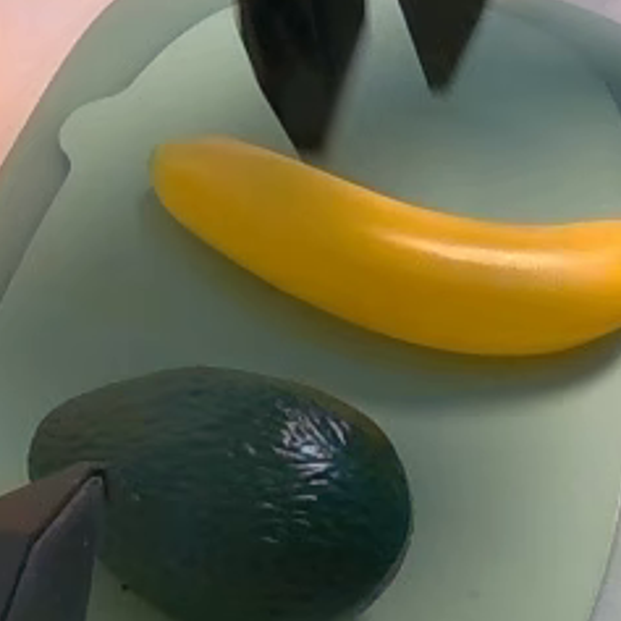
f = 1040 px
What would the coordinates of the avocado be in the camera's reference frame (x right, y down, z forward), in centimetres?
=> (-1.1, 0.6, 20.8)
